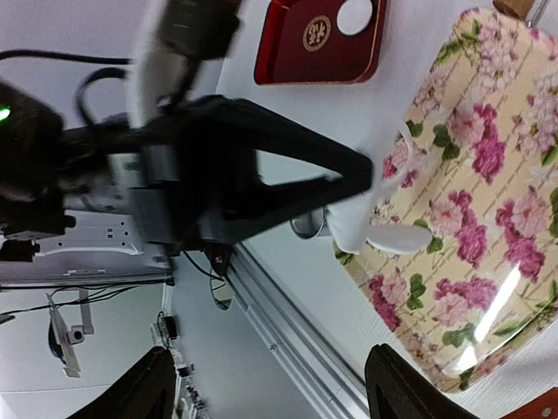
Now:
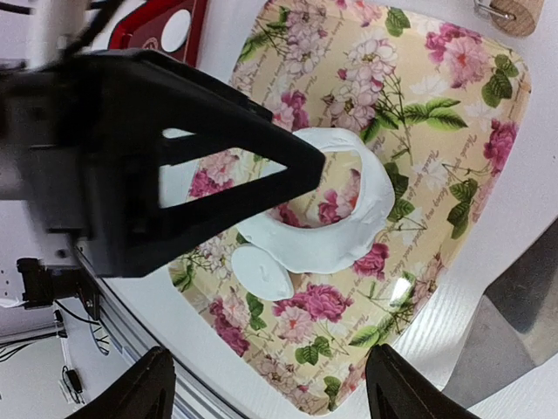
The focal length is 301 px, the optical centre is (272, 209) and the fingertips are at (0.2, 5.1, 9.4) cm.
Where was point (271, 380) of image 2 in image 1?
[415, 356]
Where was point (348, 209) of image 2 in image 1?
[521, 218]
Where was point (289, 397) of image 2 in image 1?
[428, 374]
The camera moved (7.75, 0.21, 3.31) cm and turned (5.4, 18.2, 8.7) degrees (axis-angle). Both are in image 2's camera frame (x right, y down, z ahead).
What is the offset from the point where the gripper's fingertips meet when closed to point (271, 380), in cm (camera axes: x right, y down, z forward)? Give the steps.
In image 1: (415, 356)
Lens distortion: too large to triangulate
Depth by eye ≈ 22.7 cm
Right of the camera ≈ -0.1 cm
Down from the camera ≈ 14.4 cm
From the fingertips = (right, down, depth) − fingertips = (-0.1, 14.4, 22.7) − (0.2, 5.1, 9.4) = (-0.3, 9.3, 13.3) cm
Between the fingers? no
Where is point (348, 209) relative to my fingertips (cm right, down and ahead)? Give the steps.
In image 1: (521, 218)
Lens distortion: too large to triangulate
Depth by eye ≈ 19.6 cm
Right of the camera = (x − centre x) × depth / focal length = (348 − 272) × 19.6 / 301 = 4.9 cm
Down from the camera = (y − centre y) × depth / focal length = (209 − 209) × 19.6 / 301 = 0.0 cm
From the fingertips = (right, down, depth) − fingertips = (4.9, 0.0, 19.6) − (0.2, 5.1, 9.4) = (4.7, -5.1, 10.2) cm
Between the fingers? no
